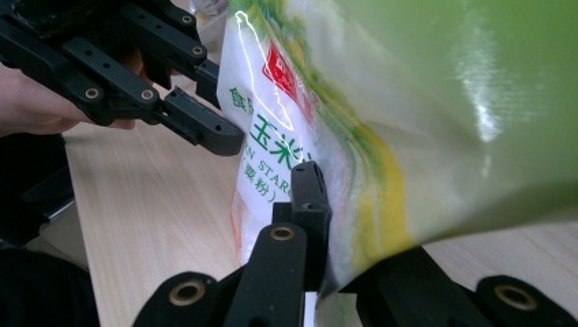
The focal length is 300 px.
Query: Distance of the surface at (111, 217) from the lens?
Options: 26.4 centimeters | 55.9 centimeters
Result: 26.4 centimeters
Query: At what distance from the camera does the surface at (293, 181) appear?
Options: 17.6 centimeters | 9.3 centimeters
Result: 9.3 centimeters
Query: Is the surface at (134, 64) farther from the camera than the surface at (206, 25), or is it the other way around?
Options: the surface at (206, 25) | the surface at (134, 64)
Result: the surface at (206, 25)
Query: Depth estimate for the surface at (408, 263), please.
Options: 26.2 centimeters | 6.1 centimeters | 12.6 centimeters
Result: 6.1 centimeters
